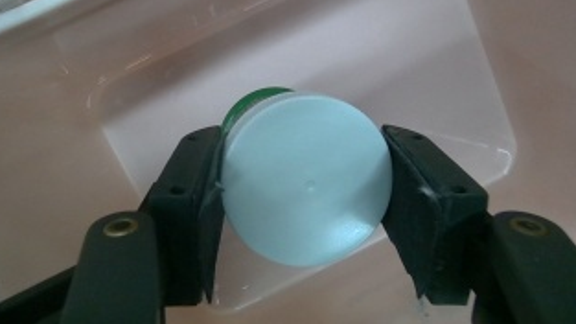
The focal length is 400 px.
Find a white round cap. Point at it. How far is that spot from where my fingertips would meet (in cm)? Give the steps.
Where the fingertips would meet: pixel (297, 159), depth ≈ 11.4 cm
White round cap: pixel (308, 173), depth ≈ 9.0 cm
Ahead = object depth - fingertip depth = 9.0 - 11.4 = -2.4 cm
Right of the fingertips ≈ 0.0 cm
Down from the fingertips ≈ 0.2 cm
Total distance = √(ahead² + right² + down²) = √((-2.4)² + 0.0² + 0.2²) = 2.4 cm
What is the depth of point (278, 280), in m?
0.227
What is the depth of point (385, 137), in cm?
9.6
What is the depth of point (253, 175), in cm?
8.9
